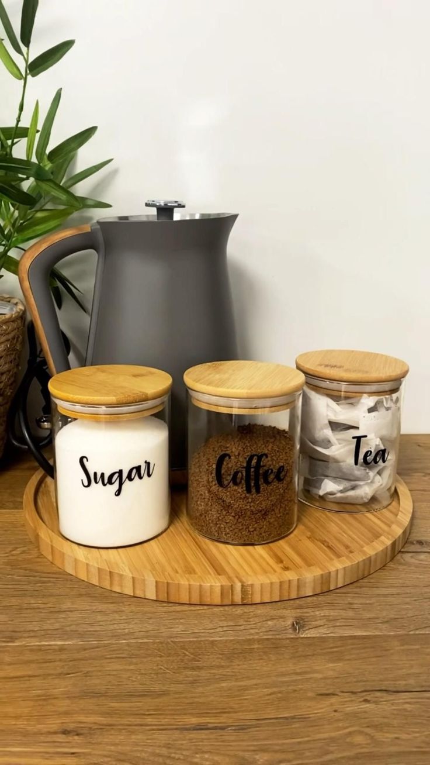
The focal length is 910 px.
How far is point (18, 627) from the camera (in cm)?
70.9
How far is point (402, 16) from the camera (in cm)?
99.0
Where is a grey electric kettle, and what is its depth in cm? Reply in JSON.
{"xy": [145, 295], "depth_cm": 84.9}
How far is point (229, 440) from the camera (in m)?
0.804
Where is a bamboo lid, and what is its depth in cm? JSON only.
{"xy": [109, 384], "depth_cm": 78.5}
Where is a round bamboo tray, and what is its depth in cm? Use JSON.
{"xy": [228, 565], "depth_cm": 76.4}
